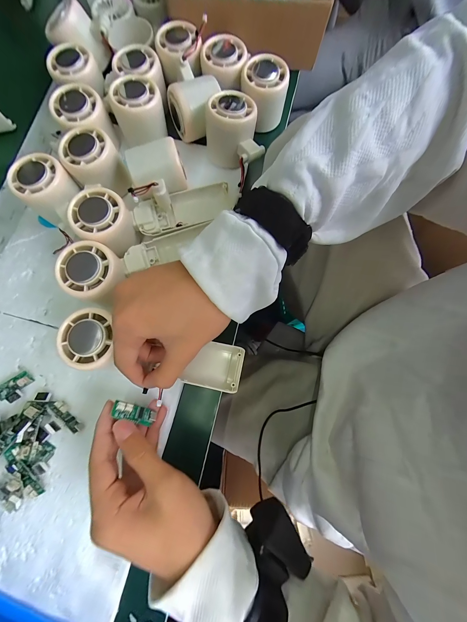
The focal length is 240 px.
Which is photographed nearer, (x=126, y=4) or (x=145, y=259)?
(x=145, y=259)

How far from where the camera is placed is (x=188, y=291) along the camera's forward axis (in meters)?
0.17

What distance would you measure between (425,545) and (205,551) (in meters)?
0.14

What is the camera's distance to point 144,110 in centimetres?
26.6

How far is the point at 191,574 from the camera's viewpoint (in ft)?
0.54

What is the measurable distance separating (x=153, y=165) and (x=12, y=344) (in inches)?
9.60

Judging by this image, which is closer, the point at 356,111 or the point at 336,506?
the point at 356,111

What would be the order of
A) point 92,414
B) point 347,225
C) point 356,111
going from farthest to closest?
point 92,414, point 347,225, point 356,111

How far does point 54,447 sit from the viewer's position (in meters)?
0.25

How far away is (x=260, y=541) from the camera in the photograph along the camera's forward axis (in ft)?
0.68

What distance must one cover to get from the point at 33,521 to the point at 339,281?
0.40 m

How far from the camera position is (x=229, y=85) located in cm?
29.9

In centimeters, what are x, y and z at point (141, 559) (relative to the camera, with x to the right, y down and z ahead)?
(-6.4, 17.3, 17.0)

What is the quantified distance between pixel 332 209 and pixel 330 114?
0.06 m

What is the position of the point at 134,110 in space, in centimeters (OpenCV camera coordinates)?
(-10.7, -21.6, 26.3)

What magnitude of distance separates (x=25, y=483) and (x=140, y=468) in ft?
0.43

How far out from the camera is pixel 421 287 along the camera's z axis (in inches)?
9.42

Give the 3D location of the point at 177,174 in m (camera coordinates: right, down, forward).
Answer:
(-0.059, -0.145, 0.259)

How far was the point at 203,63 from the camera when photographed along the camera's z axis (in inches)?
11.41

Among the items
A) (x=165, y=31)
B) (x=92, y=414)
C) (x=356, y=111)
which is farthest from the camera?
(x=165, y=31)

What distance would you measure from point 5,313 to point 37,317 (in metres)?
0.04

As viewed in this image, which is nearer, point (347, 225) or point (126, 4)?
point (347, 225)

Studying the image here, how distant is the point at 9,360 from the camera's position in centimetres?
26.1
